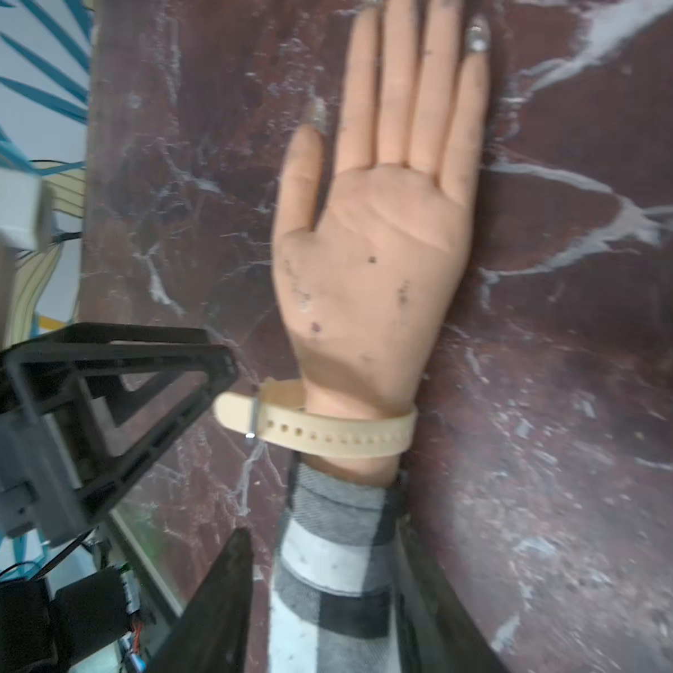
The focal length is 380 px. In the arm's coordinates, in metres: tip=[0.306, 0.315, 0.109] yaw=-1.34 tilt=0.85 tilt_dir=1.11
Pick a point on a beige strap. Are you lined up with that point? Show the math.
Beige strap: pixel (338, 438)
Going straight down, the gripper lands at: (467, 460)
Gap right in the image ≈ -0.030 m
Gap up in the image ≈ 0.013 m
Image right, in the arm's axes = (cos(yaw), sin(yaw)) = (cos(-1.34), sin(-1.34)) = (0.229, -0.973)
Image up, in the arm's axes = (-sin(yaw), cos(yaw)) = (0.973, 0.229)
Move = gap right * image right + gap up * image up = -0.030 * (0.229, -0.973) + 0.013 * (0.973, 0.229) = (0.006, 0.032) m
Target = tip + move = (0.306, 0.315) + (0.006, 0.032) = (0.312, 0.347) m
Length of the move = sqrt(0.006^2 + 0.032^2) = 0.033 m
Lined up (within 0.02 m)? 0.033 >= 0.02, so no
